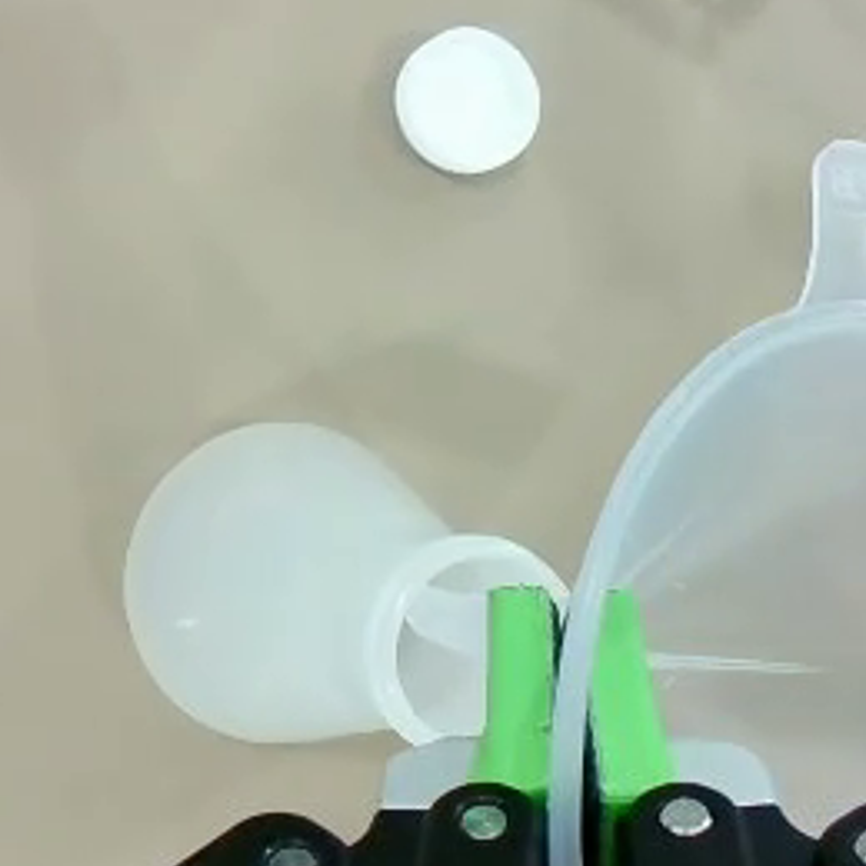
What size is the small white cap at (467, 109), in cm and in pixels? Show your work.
Real span ≈ 5.5 cm
Opposite edges: (467, 28), (467, 174)
Span in pixels = 174 − 28 = 146 px
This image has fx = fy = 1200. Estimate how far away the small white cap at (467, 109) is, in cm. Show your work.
Distance from the camera = focal length × real span / span in pixels = 1200 × 5.5 / 146 = 45.2 cm
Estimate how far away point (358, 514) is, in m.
0.400
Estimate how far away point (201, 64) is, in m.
0.394
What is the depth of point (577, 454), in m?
0.447
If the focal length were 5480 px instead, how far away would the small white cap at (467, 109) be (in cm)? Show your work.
Distance from the camera = focal length × real span / span in pixels = 5480 × 5.5 / 146 = 206.4 cm
